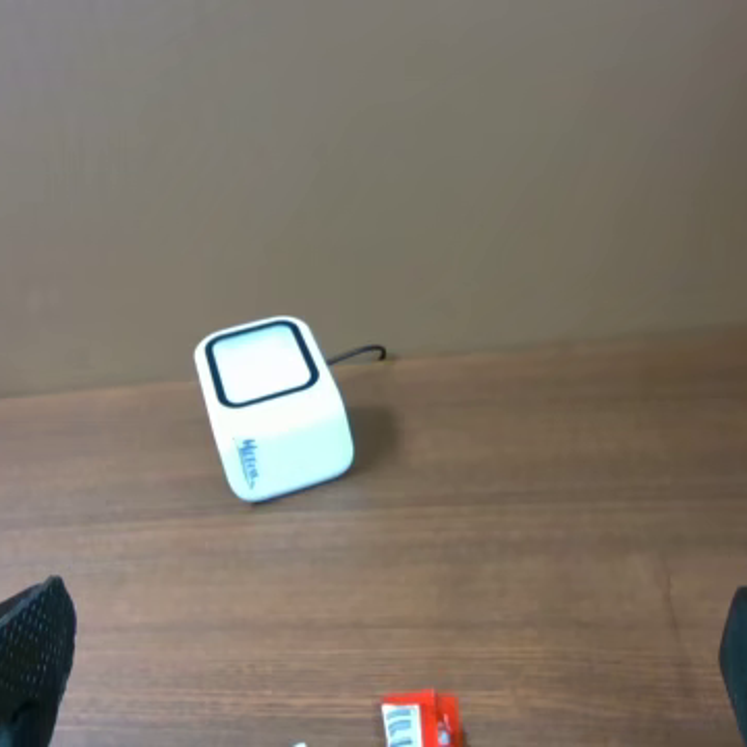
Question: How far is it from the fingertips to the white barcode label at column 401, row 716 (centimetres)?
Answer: 22.2 cm.

